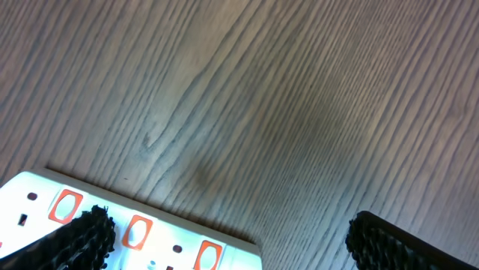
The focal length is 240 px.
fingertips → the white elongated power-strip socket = 104 mm
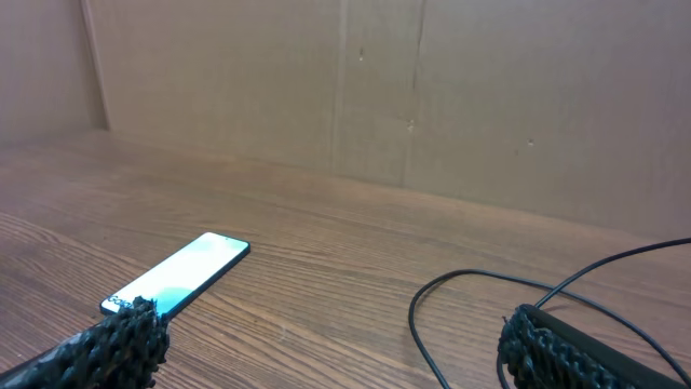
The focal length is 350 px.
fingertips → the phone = 348 mm
